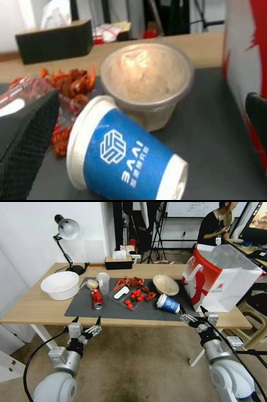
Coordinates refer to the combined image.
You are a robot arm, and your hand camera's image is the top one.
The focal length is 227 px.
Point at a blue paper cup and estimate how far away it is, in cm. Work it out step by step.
Location: (127, 161)
Edges: (71, 132), (186, 185)
Size in the image = sqrt((186 - 71)**2 + (185 - 132)**2) = 127 px
Physical size ~ 13.5 cm
Depth = focal length * physical size / size in the image = 227 * 13.5 / 127 = 24.1 cm
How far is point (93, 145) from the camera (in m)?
0.246
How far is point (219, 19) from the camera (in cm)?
265.4
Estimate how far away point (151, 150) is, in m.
0.239
